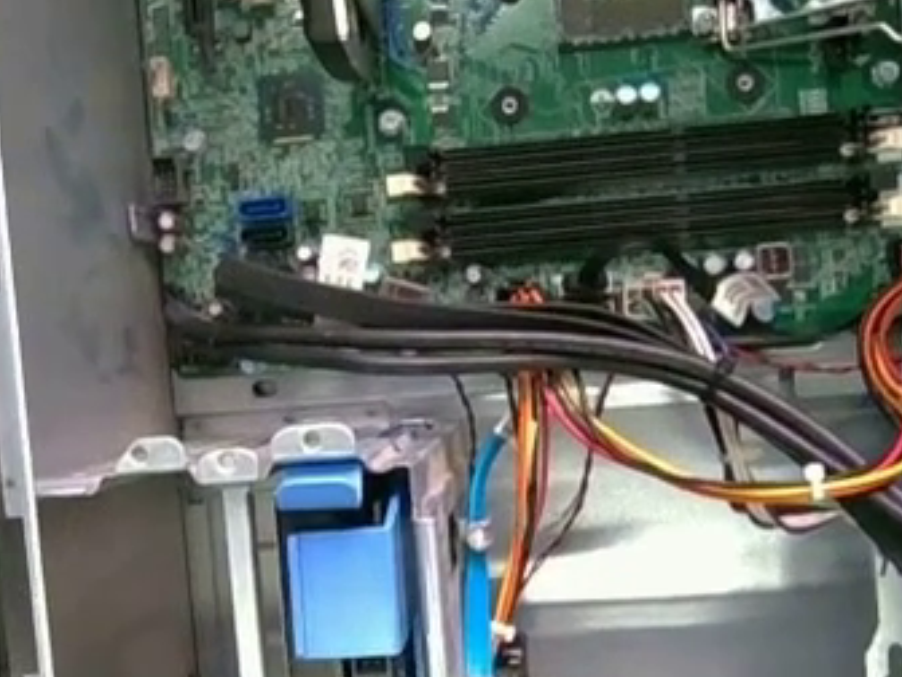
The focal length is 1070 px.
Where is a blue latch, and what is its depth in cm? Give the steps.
Location: (339, 511)
Edge pixels: (337, 464), (353, 656)
Size in the image = sqrt((353 - 337)^2 + (656 - 464)^2) = 193 px
True size ≈ 4.0 cm
Distance = focal length * true size / size in the image = 1070 * 4.0 / 193 = 22.2 cm
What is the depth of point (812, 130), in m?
0.331
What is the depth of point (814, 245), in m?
0.337
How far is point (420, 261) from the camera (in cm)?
33.8
